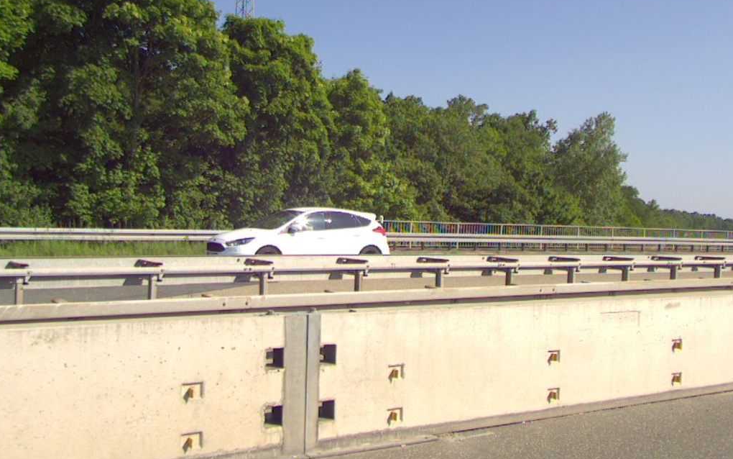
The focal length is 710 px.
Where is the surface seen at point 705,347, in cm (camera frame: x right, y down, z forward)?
(304, 102, 675)

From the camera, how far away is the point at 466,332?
205 inches

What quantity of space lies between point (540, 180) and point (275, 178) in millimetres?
29675

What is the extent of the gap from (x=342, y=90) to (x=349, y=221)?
14473 mm

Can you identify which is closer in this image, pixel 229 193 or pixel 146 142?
pixel 146 142

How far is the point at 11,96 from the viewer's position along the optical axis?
71.7 ft

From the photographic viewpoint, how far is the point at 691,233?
36.8 meters

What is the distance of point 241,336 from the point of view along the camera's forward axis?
164 inches

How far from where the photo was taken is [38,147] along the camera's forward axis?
21.0m

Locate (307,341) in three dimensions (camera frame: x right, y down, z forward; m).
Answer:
(-0.37, 0.67, 4.44)

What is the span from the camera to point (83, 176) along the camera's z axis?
72.9 feet

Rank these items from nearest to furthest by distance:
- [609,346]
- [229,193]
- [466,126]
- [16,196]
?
[609,346], [16,196], [229,193], [466,126]

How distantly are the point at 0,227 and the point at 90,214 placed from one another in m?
4.72

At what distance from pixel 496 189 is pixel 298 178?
25030 millimetres

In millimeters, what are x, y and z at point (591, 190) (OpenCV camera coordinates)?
(20114, -3429, 66371)

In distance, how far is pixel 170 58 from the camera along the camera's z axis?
2171 cm

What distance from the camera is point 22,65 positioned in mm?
22237

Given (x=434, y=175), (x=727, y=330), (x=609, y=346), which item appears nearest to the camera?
(x=609, y=346)

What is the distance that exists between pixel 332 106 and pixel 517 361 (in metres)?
24.7

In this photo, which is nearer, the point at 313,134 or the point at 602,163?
the point at 313,134

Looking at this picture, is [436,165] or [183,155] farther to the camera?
[436,165]

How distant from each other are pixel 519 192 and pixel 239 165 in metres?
29.3

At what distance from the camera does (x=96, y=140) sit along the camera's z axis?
67.1 ft
